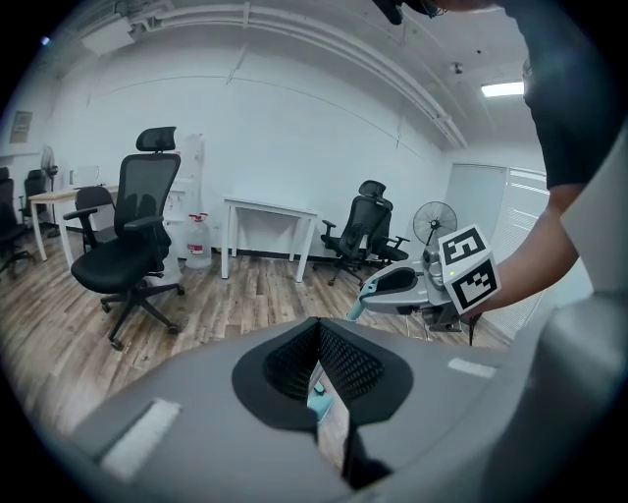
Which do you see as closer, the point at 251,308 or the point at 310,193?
the point at 251,308

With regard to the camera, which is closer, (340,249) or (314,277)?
(340,249)

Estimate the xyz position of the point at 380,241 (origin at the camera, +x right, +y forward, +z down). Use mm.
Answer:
(835, 1802, -106)

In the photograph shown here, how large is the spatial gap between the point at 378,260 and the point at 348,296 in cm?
107.3

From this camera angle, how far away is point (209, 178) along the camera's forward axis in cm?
127.7

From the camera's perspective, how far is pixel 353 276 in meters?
1.892

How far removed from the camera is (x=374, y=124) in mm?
1532

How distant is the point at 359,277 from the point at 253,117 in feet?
7.110

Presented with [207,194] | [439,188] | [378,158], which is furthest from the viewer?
[439,188]

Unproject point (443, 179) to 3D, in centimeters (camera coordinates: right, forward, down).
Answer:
(236.5, 208.0, -129.6)

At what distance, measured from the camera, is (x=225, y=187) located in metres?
1.366

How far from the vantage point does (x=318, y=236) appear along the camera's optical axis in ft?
6.208

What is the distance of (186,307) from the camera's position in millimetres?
805

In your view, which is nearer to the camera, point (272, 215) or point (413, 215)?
point (272, 215)

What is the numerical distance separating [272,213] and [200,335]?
1338 mm

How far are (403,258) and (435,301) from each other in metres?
1.917

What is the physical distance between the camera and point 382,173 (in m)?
1.823

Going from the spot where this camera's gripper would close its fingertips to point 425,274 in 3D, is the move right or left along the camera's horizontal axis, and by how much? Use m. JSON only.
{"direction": "right", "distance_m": 0.153}

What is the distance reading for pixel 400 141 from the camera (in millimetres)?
1715

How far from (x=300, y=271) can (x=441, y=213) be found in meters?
2.343

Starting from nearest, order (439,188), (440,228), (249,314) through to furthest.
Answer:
(249,314) < (440,228) < (439,188)

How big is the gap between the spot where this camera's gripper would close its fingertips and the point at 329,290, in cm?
142.7

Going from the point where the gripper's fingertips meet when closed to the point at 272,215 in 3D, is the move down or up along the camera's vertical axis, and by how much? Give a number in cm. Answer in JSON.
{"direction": "up", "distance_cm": 44.1}

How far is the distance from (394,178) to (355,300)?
1.800 meters

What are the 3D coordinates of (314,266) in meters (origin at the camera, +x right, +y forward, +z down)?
(-0.003, 1.883, 0.220)

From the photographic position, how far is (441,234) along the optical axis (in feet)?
6.421

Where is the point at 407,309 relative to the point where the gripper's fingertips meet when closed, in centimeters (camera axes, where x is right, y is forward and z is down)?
(11.7, 6.3, 2.8)
